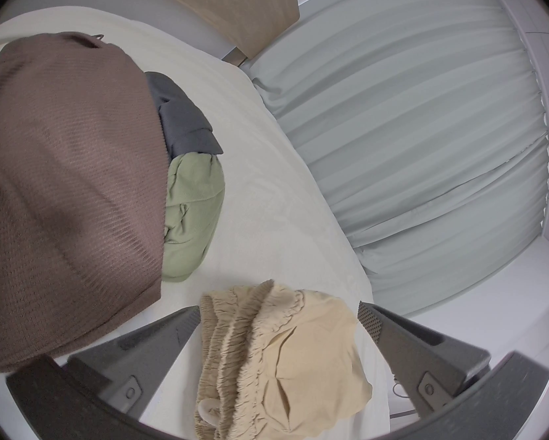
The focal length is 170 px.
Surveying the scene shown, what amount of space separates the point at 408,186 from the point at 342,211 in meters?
0.497

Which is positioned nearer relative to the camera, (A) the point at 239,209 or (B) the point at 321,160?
(A) the point at 239,209

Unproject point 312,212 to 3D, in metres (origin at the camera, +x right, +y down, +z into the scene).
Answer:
(0.141, -0.029, 0.630)

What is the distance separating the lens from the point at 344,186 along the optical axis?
107.9cm

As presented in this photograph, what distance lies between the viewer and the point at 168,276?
4.97 inches

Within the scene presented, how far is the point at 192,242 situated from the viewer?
142 mm

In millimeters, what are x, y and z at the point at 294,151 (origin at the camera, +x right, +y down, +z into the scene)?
(111, -379, 915)

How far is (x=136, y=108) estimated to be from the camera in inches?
4.13

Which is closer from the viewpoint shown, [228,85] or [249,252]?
[249,252]

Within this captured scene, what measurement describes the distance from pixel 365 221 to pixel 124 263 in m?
1.347

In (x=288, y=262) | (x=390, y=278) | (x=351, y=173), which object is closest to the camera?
(x=288, y=262)

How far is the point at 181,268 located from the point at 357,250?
4.599 feet

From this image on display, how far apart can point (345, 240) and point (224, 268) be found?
1.086m

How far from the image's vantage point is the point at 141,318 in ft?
0.317

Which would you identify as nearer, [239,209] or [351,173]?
[239,209]

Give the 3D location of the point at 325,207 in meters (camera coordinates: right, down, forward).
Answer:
(0.304, -0.076, 0.991)

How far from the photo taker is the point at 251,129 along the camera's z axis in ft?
1.504

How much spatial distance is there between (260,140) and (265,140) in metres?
0.049

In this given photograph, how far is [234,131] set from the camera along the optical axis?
35.9cm

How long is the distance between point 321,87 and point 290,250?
3.143 ft

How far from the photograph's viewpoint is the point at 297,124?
0.953m

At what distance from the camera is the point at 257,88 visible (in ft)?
2.716

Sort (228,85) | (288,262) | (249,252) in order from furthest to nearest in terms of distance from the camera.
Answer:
(228,85)
(288,262)
(249,252)
